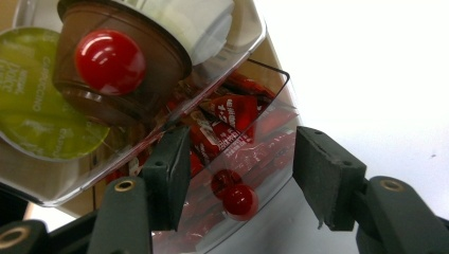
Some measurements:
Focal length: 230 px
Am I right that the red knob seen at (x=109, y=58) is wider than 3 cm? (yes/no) No.
